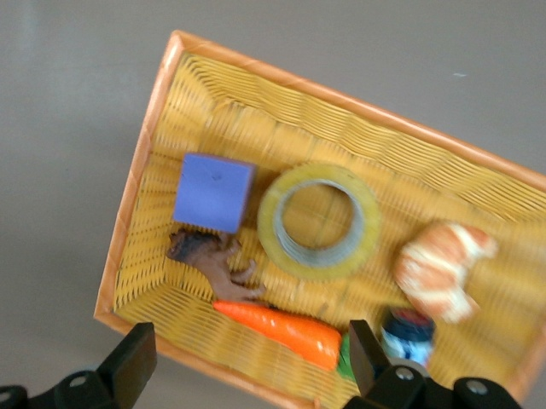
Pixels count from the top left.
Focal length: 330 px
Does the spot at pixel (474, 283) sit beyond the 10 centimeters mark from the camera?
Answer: Yes
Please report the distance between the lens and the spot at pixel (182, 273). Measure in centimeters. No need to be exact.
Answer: 37 centimeters
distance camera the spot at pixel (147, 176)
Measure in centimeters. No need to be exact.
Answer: 30 centimeters
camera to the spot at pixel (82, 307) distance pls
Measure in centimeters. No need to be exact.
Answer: 39 centimeters
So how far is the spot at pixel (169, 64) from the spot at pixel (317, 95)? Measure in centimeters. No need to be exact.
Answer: 12 centimeters
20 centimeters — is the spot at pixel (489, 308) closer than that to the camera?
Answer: No
